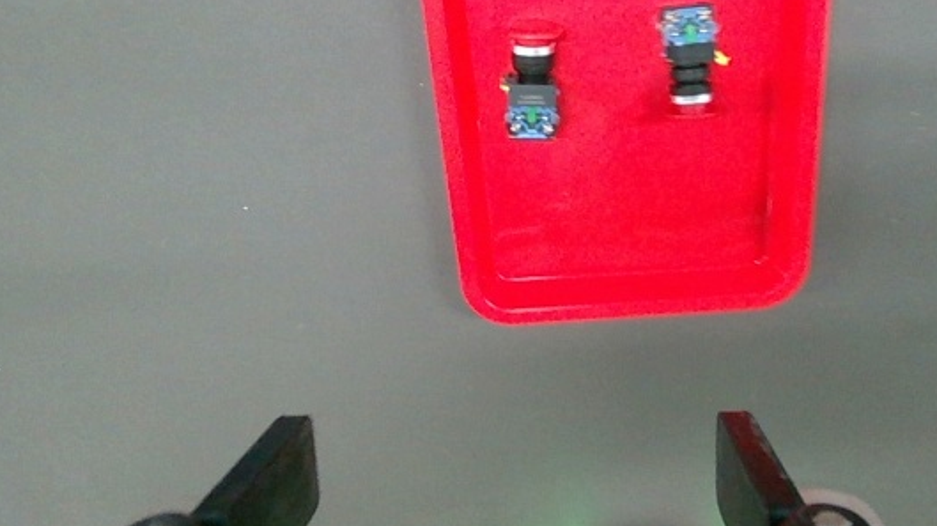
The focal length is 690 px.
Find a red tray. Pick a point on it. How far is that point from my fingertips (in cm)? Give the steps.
Where the fingertips would meet: at (518, 458), depth ≈ 16.4 cm
Red tray: at (652, 209), depth ≈ 52.9 cm
Forward = object depth - fingertip depth = 52.9 - 16.4 = 36.5 cm
Right of the fingertips ≈ 8.0 cm
Down from the fingertips ≈ -5.4 cm
Straight-line distance = sqrt(forward^2 + right^2 + down^2) = sqrt(36.5^2 + 8.0^2 + (-5.4)^2) = 37.8 cm
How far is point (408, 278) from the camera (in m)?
0.55
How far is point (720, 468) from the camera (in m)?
0.15
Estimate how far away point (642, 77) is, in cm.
49.1
